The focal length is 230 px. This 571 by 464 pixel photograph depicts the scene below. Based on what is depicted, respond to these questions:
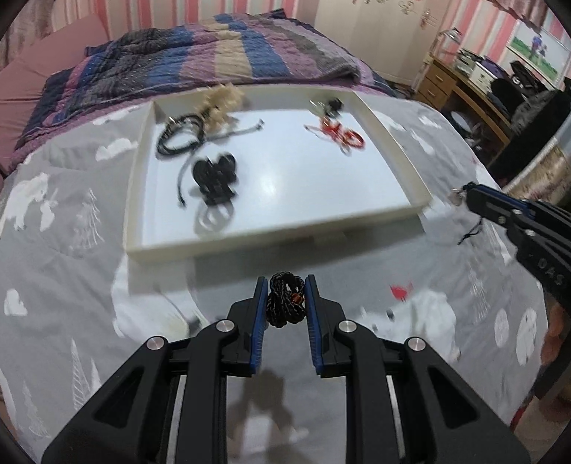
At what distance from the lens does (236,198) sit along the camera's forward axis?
228 millimetres

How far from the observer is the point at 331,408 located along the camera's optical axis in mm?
148

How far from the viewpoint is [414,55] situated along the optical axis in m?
1.789

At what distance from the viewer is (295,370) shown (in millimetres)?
162

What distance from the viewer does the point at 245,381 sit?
15.2cm

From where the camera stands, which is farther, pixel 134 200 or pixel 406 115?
pixel 406 115

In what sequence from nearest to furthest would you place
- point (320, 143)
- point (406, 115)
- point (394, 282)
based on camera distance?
point (394, 282) < point (320, 143) < point (406, 115)

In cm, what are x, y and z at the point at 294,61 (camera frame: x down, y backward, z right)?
(-80.7, -86.4, 4.1)

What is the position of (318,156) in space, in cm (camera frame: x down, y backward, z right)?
(-9.5, -27.5, 4.1)

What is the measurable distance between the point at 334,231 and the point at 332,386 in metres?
0.147

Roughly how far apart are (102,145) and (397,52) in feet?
9.560

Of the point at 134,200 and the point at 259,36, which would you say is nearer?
the point at 134,200

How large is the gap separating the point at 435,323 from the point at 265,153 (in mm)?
279

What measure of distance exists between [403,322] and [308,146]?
0.774 feet

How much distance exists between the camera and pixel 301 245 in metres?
0.216

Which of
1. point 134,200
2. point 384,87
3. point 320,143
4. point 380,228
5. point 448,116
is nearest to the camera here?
point 134,200

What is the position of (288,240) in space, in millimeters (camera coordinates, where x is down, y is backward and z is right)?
(8, -214, 2)

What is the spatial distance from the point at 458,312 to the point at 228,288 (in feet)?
0.861

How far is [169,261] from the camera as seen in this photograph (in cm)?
18.7

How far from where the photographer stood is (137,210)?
0.193m

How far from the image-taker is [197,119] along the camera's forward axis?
0.847ft

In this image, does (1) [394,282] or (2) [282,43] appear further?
(2) [282,43]

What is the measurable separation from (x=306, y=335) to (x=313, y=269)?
61 mm
